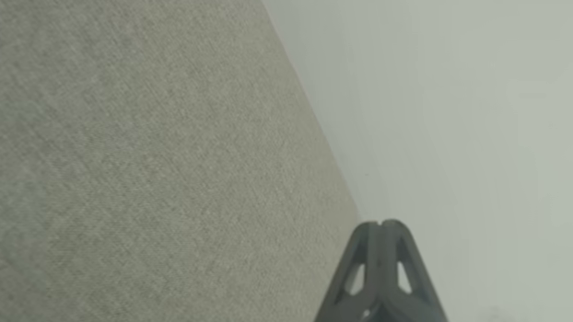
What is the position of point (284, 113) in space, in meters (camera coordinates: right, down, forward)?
(-0.001, -0.036, 0.358)

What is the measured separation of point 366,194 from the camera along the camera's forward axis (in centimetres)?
72.9

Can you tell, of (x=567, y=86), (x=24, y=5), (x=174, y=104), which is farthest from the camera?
(x=567, y=86)

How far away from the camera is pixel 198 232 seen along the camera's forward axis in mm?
239

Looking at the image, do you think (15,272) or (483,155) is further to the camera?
(483,155)

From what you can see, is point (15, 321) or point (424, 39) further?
point (424, 39)

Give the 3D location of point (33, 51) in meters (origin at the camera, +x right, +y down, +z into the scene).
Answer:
(-0.089, -0.039, 0.188)

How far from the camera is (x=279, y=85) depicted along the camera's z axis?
1.188ft

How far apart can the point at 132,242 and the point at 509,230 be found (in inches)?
26.07

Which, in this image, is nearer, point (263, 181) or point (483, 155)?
point (263, 181)

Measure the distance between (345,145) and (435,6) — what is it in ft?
0.783

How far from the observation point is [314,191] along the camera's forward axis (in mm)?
370

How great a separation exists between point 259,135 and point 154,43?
0.091 m

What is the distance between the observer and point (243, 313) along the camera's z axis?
251 mm

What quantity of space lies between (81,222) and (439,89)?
1.714 ft

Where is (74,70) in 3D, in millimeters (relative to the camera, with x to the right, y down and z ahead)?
(-81, -35, 202)

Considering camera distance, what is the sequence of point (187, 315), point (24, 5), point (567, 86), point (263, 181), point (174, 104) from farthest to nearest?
1. point (567, 86)
2. point (263, 181)
3. point (174, 104)
4. point (187, 315)
5. point (24, 5)

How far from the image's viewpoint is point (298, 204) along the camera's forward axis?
336 millimetres

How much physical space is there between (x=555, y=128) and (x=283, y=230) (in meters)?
0.486

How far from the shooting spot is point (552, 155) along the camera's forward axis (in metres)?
0.609

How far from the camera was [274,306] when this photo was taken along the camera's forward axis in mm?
276

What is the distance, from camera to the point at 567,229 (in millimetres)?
668

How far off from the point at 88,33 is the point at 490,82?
0.514 meters
